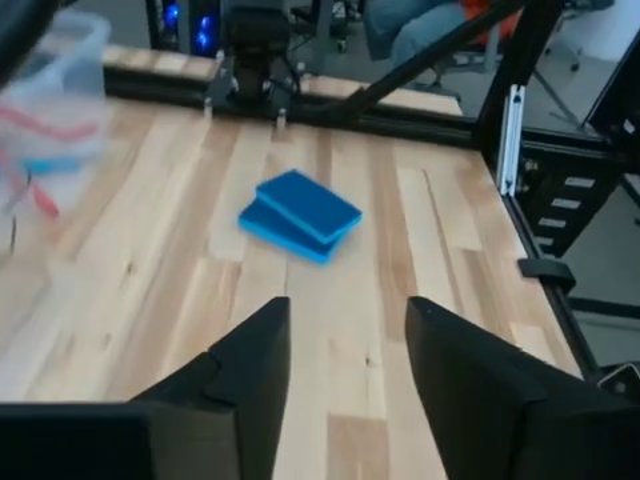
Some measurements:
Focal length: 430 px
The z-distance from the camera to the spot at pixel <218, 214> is 480 mm.
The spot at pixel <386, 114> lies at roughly 683 mm from the camera.
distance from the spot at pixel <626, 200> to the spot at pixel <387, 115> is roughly 2362 mm
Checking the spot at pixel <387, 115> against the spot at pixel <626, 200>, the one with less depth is the spot at pixel <387, 115>.
